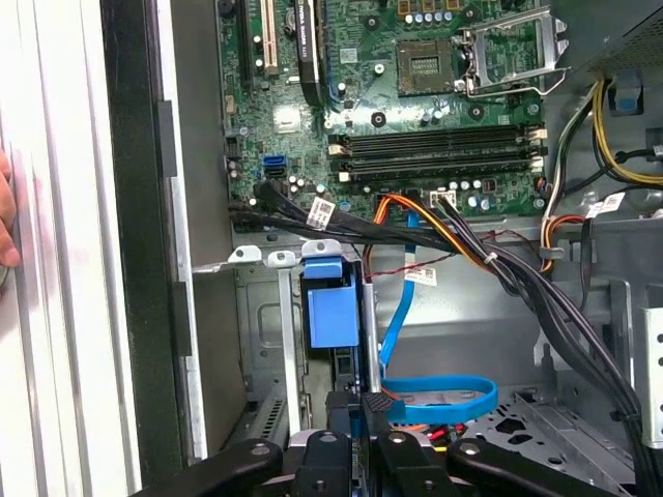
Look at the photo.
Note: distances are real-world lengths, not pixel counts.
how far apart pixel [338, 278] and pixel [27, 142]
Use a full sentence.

The distance from pixel [338, 278] to pixel [27, 142] is 327 millimetres.

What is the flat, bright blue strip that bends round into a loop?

It is a flat blue data cable.

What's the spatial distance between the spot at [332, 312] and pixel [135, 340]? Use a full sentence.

The segment joining the spot at [332, 312] and pixel [135, 340] has a length of 83 millimetres.

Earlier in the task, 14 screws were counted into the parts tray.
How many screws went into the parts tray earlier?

14 screws

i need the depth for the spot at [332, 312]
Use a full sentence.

The distance from the camera to the spot at [332, 312] comes out to 182 millimetres.

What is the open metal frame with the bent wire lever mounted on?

The green circuit board

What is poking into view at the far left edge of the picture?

A person's fingers

